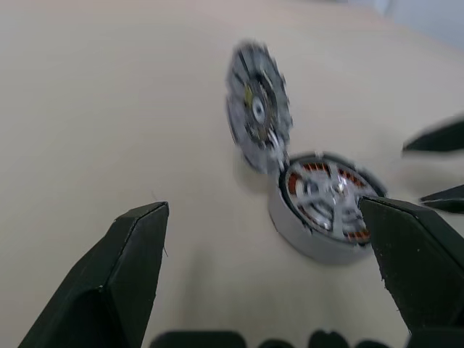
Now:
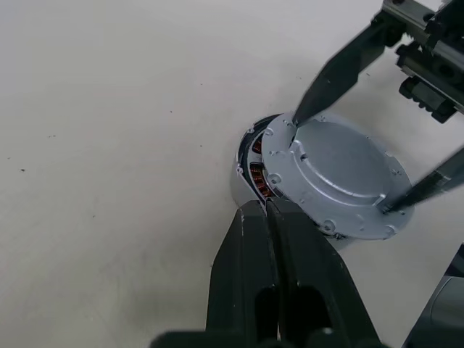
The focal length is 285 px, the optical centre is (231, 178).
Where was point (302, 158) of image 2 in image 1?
moved
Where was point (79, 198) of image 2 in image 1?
[195, 230]
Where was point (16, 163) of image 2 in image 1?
[154, 189]
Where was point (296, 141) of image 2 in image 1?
moved
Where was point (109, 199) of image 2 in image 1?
[217, 237]
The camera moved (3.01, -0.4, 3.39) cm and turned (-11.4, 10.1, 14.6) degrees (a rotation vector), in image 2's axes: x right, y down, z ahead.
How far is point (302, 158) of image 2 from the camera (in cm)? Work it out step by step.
Match in image 1: it moved, so can't triangulate
Estimated depth ≈ 14.6 cm
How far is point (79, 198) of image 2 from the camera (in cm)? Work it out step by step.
Match in image 1: (195, 230)
Lens distortion: small
Corrected for the turn = (195, 230) rotated by (11.4, -10.1, -14.6) degrees = (151, 188)
Disparity in x = 151 - 79 = 72 px
Pixels from centre = 151 - 231 = -80 px
Depth = (focal length × move right - pixels from centre × move ahead) / disparity = (285 × 3.01 - (-80) × 3.39) / 72 = (857.85 - (-271.2)) / 72 = 1129.05 / 72 = 15.7 cm
